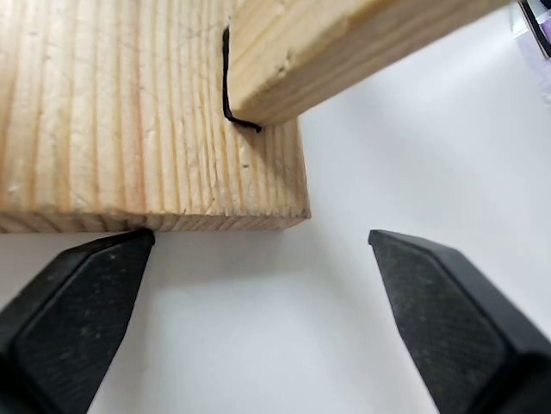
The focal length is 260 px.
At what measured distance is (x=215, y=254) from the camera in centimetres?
10.4

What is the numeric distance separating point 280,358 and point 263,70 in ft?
0.339

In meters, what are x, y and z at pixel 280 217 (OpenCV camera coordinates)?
(0.004, -0.002, 0.099)

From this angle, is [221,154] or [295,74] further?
[221,154]

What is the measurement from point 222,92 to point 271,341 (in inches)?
3.84

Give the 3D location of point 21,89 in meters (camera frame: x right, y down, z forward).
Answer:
(-0.066, -0.035, 0.068)

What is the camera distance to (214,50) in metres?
0.098

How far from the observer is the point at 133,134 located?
0.079m

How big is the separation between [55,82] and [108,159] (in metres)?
0.025

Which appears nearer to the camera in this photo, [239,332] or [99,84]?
[99,84]

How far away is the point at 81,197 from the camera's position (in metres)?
0.071

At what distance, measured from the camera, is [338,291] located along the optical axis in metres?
0.125

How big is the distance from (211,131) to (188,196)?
25mm

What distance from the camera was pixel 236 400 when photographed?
9.4 cm

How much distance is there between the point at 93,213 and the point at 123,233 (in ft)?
0.037

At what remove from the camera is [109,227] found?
3.23 inches

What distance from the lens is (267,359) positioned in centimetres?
10.3

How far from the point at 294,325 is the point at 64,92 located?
0.368 ft

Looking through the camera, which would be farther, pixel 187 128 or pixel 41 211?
pixel 187 128

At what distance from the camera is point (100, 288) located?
0.068 metres

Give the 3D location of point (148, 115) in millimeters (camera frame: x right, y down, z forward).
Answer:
(-38, -34, 83)
